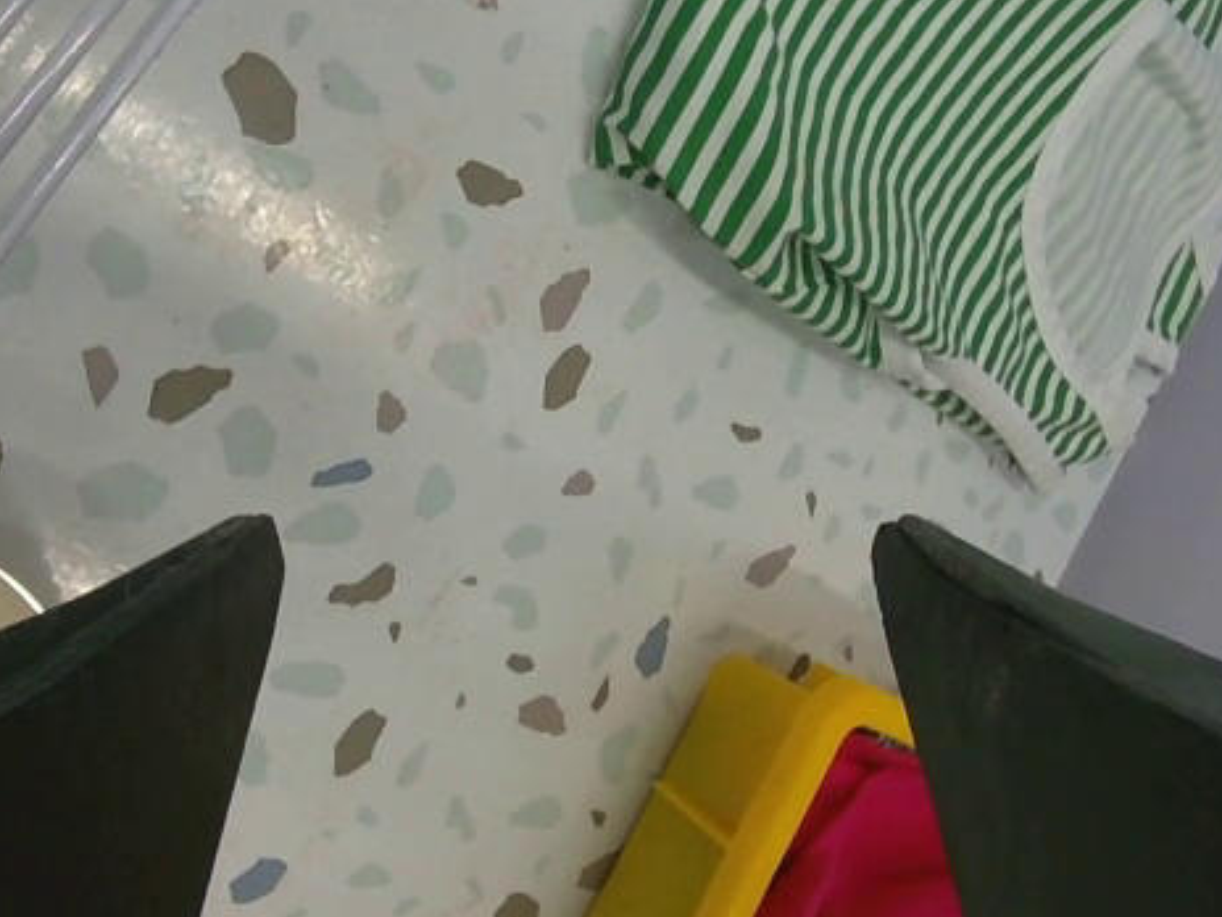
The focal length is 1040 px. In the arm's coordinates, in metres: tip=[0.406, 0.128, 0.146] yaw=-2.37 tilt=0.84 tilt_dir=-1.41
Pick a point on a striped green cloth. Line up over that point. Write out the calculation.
Striped green cloth: at (920, 80)
Where the gripper would land: (289, 382)
Offset right in the image: about 0.208 m
Offset up in the image: about 0.081 m
Image right, in the arm's axes = (cos(yaw), sin(yaw)) = (cos(-2.37), sin(-2.37)) = (-0.717, -0.697)
Image up, in the arm's axes = (-sin(yaw), cos(yaw)) = (0.697, -0.717)
Move = offset right * image right + offset up * image up = 0.208 * (-0.717, -0.697) + 0.081 * (0.697, -0.717) = (-0.093, -0.203) m
Target = tip + move = (0.406, 0.128) + (-0.093, -0.203) = (0.313, -0.075) m
Length of the move = sqrt((-0.093)^2 + (-0.203)^2) = 0.223 m
Lined up already (within 0.02 m)? 0.223 >= 0.02, so no
